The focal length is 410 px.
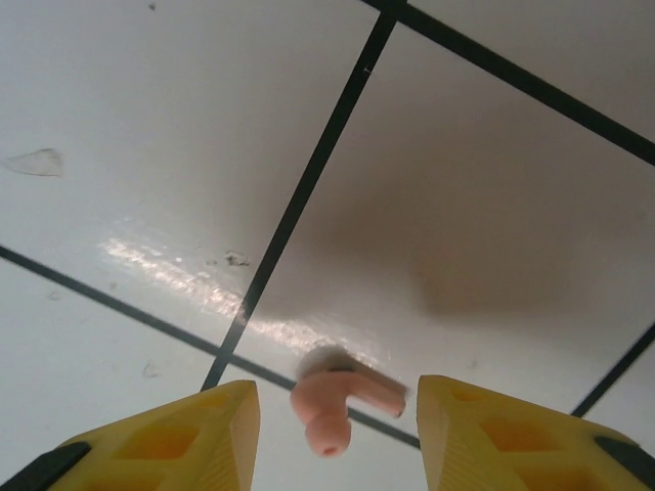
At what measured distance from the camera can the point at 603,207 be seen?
0.318ft

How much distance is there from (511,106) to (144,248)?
0.323 ft

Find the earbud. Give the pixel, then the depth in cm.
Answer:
(326,407), 10.7 cm

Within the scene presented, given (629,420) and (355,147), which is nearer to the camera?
(355,147)

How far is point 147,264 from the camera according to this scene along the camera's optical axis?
111 mm

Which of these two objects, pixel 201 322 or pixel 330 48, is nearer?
pixel 330 48

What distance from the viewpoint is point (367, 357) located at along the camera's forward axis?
0.116 m

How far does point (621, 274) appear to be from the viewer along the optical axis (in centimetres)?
10.2

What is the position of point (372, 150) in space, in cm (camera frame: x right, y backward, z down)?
(1.1, -9.7, -2.4)

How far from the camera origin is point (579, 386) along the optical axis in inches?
4.49

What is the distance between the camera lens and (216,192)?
103mm

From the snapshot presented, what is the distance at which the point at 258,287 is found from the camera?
0.111 metres

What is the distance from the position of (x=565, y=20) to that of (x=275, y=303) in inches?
3.72

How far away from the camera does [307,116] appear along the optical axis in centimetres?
9.5

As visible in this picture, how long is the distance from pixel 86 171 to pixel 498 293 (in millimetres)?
112

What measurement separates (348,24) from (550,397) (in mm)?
114

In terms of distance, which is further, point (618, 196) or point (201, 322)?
point (201, 322)

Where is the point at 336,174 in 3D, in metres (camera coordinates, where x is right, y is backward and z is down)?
(0.002, -0.099, -0.018)
